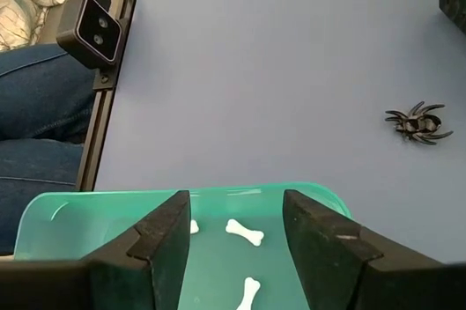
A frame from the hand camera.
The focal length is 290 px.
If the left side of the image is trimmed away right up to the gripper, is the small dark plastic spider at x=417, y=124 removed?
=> no
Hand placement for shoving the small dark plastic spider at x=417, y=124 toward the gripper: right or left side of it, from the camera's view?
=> right
